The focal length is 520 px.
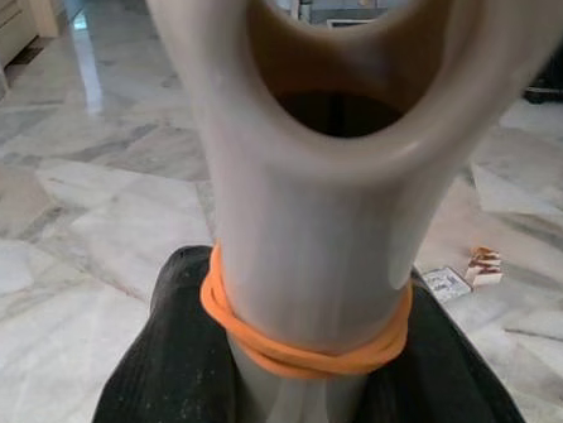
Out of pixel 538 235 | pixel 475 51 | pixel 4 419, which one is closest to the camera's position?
pixel 475 51

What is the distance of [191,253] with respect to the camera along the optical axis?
0.093 meters

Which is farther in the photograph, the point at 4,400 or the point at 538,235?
the point at 538,235

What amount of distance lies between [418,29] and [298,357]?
0.134ft

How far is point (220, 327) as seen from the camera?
6.7 cm

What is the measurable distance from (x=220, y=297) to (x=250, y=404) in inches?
0.72

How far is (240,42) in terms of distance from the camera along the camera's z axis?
55 mm

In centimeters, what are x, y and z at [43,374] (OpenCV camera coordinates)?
(-45.6, 31.2, 94.2)

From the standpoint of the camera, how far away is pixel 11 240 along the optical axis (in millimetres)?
1268

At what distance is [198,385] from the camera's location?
59 millimetres

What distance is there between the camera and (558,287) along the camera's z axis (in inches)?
45.97

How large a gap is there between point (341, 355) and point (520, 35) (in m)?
0.039

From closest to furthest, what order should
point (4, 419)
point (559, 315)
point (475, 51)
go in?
point (475, 51) < point (4, 419) < point (559, 315)

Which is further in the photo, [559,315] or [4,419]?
[559,315]

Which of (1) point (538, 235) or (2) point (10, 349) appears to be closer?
(2) point (10, 349)

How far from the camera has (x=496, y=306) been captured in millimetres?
1117

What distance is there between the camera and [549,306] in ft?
3.671

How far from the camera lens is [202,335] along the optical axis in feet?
0.214

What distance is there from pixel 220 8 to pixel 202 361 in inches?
1.59

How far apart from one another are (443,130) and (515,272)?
1.270m

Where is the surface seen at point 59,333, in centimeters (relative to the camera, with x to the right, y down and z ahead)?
(-45.8, 25.3, 102.3)

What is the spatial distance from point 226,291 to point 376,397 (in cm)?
2.9

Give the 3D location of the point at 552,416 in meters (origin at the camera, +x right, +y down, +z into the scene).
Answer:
(0.471, 0.357, 0.905)
